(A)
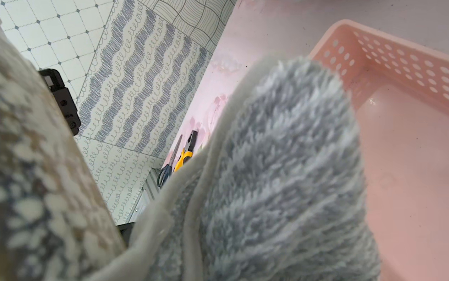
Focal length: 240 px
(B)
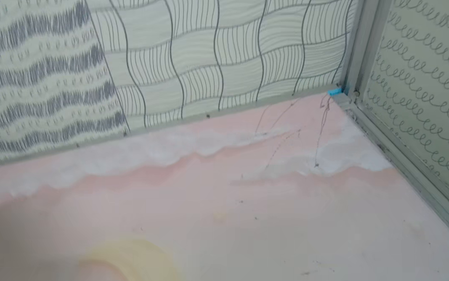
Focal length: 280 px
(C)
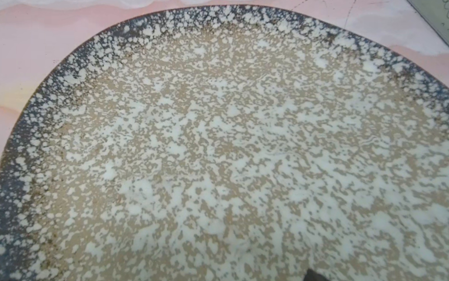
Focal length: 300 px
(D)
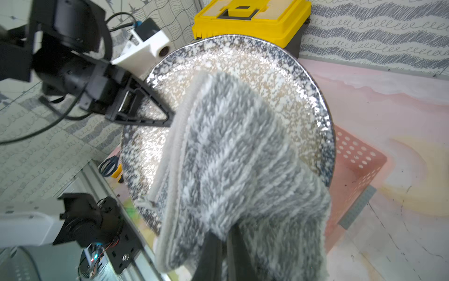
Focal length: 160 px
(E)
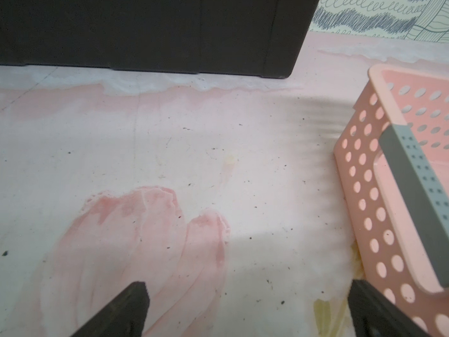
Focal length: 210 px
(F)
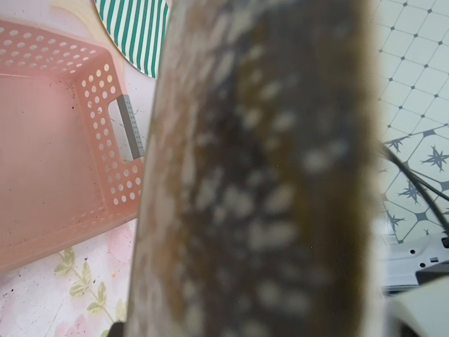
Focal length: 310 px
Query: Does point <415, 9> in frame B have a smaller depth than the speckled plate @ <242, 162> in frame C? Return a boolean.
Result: False
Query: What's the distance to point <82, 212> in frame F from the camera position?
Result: 14.5 in
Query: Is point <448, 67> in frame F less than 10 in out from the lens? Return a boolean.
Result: False
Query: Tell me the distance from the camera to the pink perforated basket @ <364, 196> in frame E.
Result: 5.9 in
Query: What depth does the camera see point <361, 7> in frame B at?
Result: 19.5 in
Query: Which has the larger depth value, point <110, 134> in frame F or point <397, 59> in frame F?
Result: Point <397, 59> in frame F
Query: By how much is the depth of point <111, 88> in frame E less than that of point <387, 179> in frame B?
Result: 6.0 in
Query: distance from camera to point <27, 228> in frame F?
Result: 11.8 in
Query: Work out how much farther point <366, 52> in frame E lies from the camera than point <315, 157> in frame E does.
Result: 5.6 in
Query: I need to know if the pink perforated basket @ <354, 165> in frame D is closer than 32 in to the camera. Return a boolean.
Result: True
